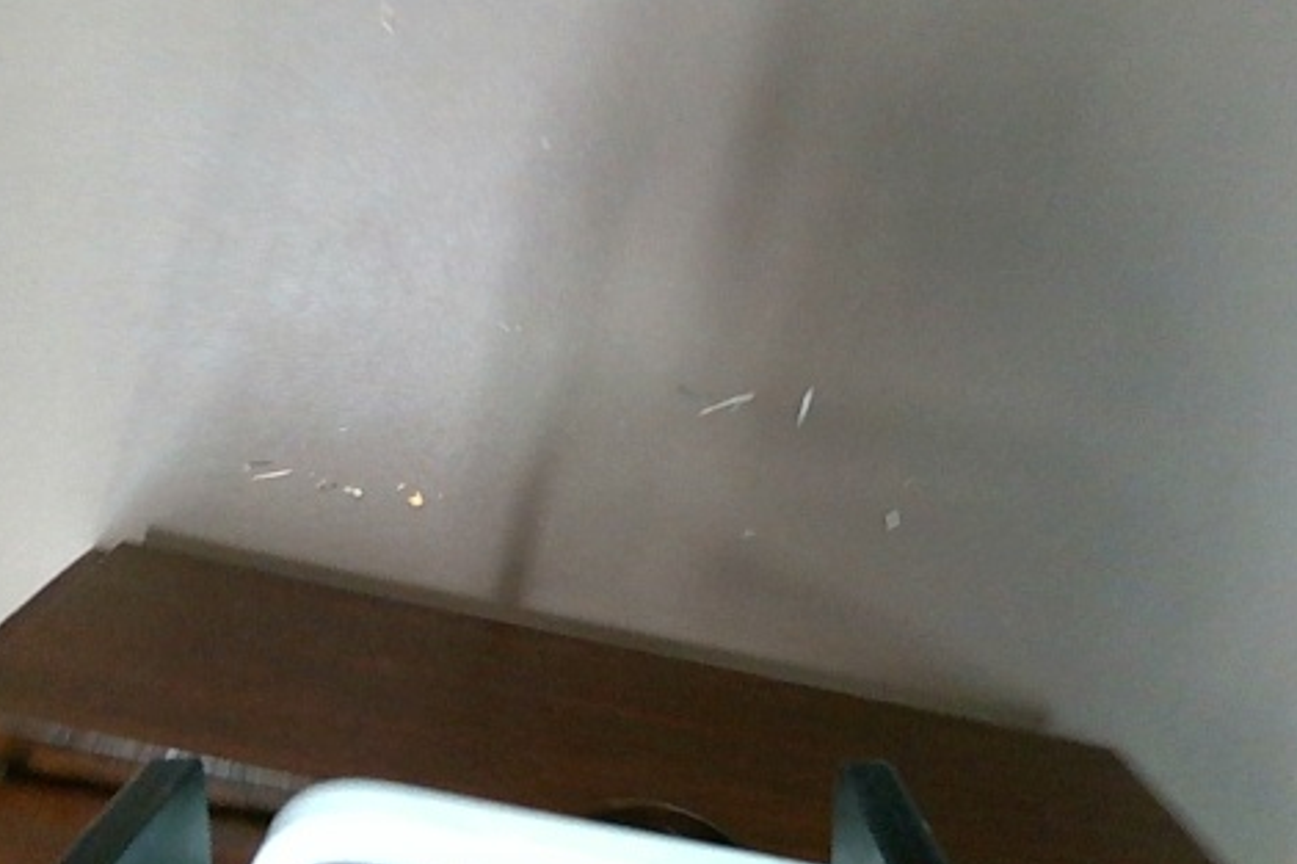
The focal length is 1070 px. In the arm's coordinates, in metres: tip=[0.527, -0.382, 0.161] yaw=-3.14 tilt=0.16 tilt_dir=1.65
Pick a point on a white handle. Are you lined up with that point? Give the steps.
White handle: at (525, 857)
Spot straight below the gripper: (546, 455)
Offset right in the image ≈ 0.000 m
Offset up in the image ≈ -0.023 m
Image right, in the arm's axes = (cos(yaw), sin(yaw)) = (cos(-3.14), sin(-3.14)) = (-1.000, -0.002)
Image up, in the arm's axes = (-sin(yaw), cos(yaw)) = (0.002, -1.000)
Move = offset right × image right + offset up × image up = 0.000 × (-1.000, -0.002) + (-0.023) × (0.002, -1.000) = (0.000, 0.023) m
Target = tip + move = (0.527, -0.382) + (0.000, 0.023) = (0.527, -0.359) m
Length of the move = √(0.000² + 0.023²) = 0.023 m
Lined up (within 0.02 m)? 0.023 ≥ 0.02, so no
